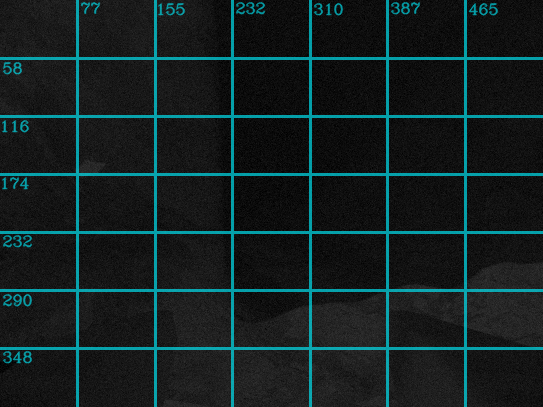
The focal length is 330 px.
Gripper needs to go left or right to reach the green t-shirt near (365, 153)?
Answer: right
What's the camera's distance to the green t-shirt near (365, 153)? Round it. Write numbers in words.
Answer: four inches
